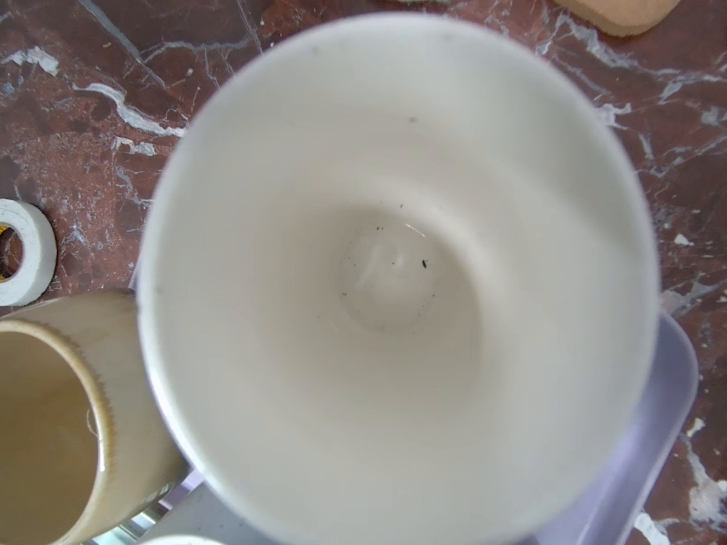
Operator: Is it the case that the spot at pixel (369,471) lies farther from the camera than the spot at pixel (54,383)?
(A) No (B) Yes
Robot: A
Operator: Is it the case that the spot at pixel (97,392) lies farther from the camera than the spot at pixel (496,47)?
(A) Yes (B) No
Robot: A
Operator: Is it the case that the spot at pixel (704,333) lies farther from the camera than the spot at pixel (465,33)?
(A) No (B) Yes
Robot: B
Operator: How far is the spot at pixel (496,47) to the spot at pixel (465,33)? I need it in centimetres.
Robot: 0.5 cm.
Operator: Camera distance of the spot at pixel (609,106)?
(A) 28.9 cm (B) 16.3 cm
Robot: B
